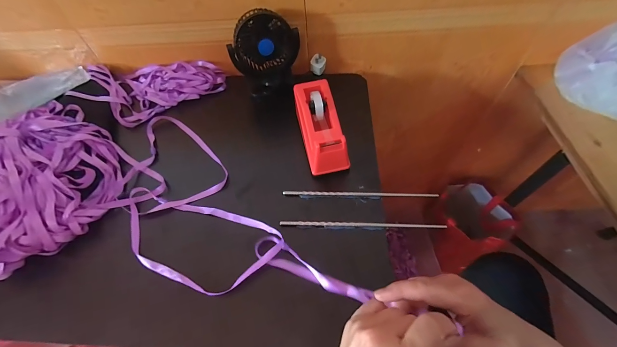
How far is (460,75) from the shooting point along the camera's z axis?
0.59m

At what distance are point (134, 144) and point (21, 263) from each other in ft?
0.80

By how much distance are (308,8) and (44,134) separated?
500 mm

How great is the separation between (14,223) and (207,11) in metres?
0.45

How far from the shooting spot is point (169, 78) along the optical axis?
54.6 cm

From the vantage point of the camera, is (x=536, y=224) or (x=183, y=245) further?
(x=536, y=224)

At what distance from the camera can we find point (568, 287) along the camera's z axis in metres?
0.86

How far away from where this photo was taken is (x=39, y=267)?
36.8cm

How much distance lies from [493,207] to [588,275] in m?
0.57

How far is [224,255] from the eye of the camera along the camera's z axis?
36.4 centimetres

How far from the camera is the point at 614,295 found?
39.48 inches

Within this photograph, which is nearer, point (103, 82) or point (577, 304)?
point (103, 82)

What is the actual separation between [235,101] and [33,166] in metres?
0.34

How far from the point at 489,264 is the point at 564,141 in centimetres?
26.7

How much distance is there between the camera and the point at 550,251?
1144 mm

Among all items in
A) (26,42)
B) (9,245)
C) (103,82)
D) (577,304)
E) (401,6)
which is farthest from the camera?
(577,304)

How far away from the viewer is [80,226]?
37.4 cm

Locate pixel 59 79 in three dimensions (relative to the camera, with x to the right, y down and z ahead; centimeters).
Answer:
(-55.8, -21.1, 58.9)

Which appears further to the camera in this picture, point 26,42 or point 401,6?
point 26,42

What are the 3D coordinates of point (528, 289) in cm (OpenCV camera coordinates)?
(42.4, 22.4, 50.6)

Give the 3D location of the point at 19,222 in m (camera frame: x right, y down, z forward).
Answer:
(-0.380, 0.065, 0.346)

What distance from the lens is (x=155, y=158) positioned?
0.45m

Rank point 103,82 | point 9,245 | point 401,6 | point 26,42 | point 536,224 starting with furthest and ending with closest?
1. point 536,224
2. point 26,42
3. point 103,82
4. point 401,6
5. point 9,245
